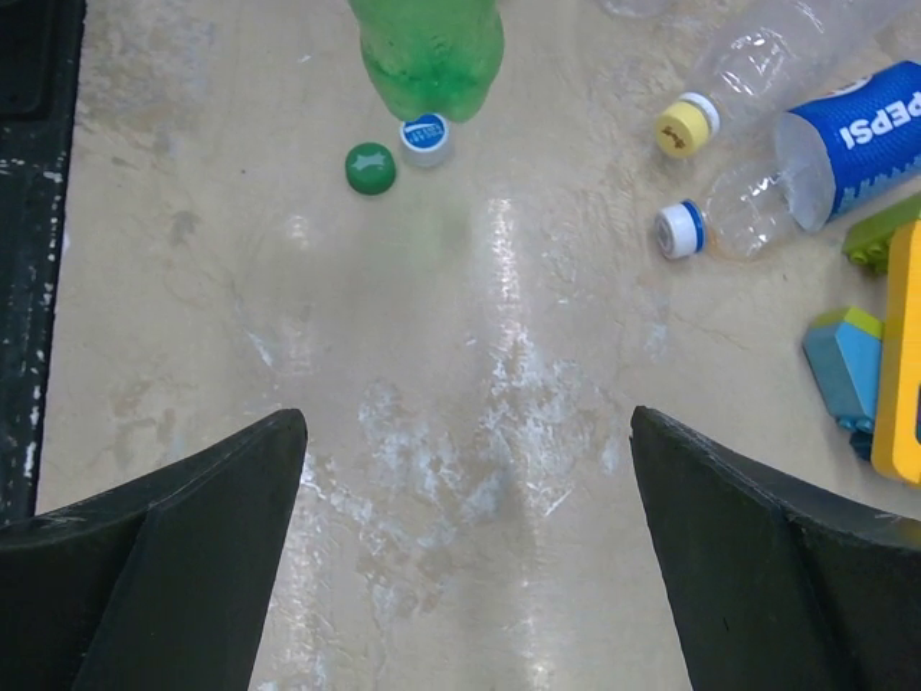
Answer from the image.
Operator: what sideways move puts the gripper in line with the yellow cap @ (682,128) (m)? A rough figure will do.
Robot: right 0.12
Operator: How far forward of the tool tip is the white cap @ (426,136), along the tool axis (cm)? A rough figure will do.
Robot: 23
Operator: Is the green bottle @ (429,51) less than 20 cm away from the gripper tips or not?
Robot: Yes.
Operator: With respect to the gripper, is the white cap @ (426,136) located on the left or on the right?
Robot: left
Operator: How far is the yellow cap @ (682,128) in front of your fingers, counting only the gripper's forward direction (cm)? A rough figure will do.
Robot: 21
